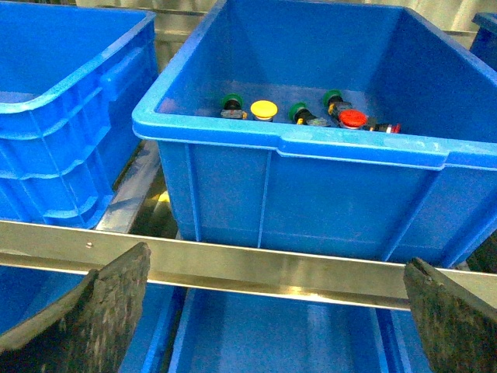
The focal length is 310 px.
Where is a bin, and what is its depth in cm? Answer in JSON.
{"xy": [280, 184], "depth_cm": 26.7}
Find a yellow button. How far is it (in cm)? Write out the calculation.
Position in the image: (265, 109)
Edges: (251, 109), (277, 109)
Size in the image = 277 − 251 = 26 px
Physical size ≈ 4.5 cm
Depth = focal length × physical size / size in the image = 310 × 4.5 / 26 = 53.7 cm
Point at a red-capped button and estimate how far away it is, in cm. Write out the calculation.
Position in the image: (352, 118)
Edges: (338, 118), (366, 118)
Size in the image = 366 − 338 = 28 px
Physical size ≈ 4.8 cm
Depth = focal length × physical size / size in the image = 310 × 4.8 / 28 = 53.1 cm
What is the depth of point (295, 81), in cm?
66.2
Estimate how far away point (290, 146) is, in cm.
22.2
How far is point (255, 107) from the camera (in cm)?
52.7
